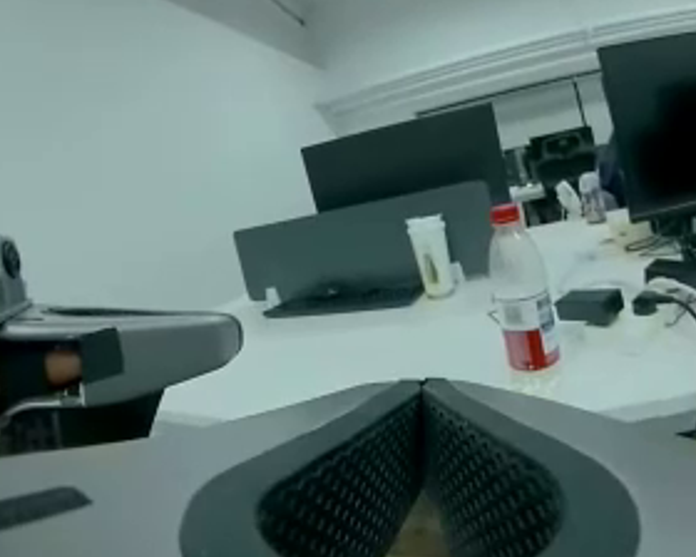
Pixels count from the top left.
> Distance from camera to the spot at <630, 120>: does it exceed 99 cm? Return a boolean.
False
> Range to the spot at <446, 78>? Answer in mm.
2954
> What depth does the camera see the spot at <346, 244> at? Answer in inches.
41.7
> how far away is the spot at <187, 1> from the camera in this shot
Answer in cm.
218.3
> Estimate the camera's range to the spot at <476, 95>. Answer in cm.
298.1
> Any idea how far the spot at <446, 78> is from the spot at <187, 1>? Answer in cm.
219.9
